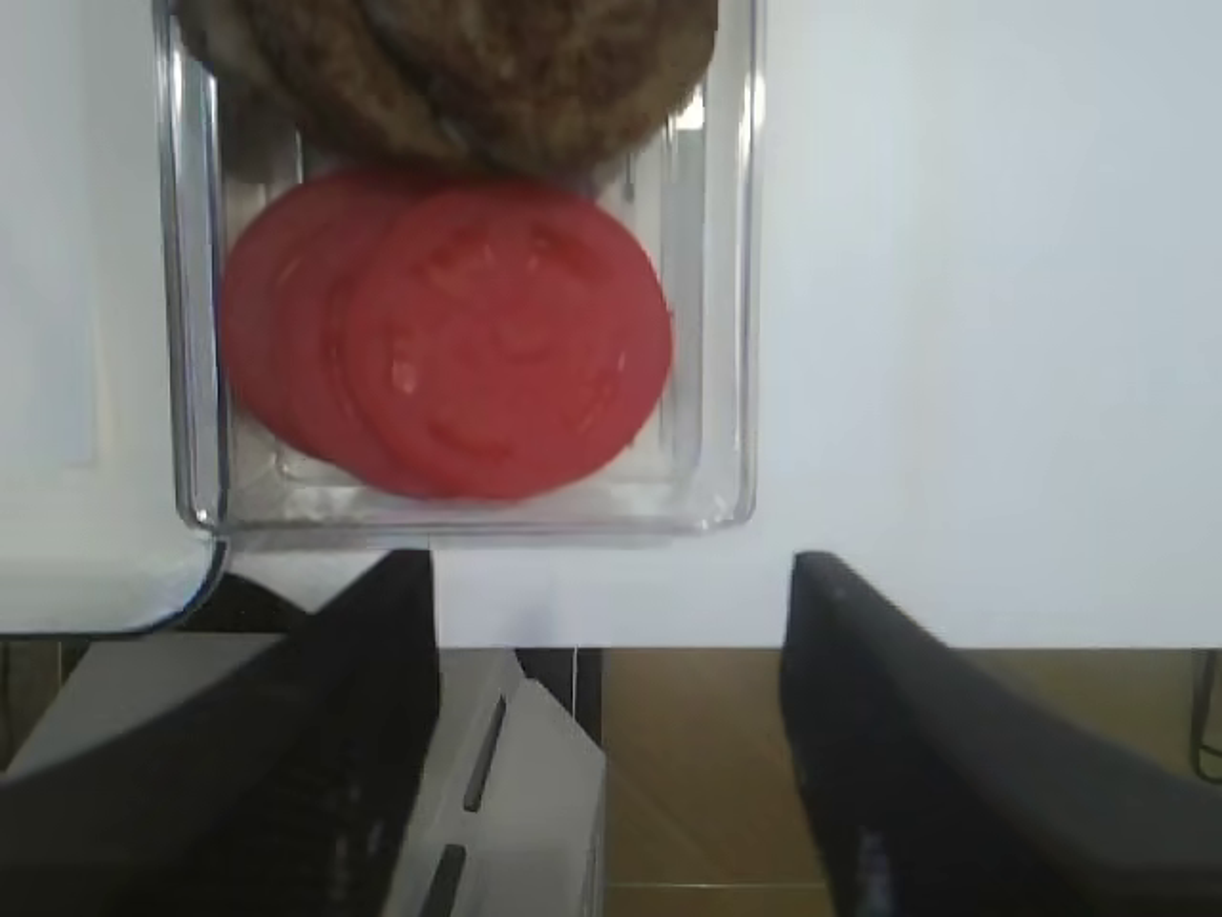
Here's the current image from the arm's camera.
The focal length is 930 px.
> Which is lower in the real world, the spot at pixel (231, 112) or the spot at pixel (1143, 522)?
spot at pixel (1143, 522)
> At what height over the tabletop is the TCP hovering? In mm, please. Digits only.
141
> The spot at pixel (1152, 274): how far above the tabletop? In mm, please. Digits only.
0
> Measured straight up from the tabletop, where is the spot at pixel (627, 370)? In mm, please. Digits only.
20
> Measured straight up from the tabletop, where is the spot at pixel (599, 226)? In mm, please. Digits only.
20
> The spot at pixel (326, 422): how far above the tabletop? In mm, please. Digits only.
36
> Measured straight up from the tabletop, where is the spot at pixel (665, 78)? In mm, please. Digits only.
32
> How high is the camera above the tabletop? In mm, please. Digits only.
261
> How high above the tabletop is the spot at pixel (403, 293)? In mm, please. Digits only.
34
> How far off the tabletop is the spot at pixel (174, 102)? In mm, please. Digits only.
41
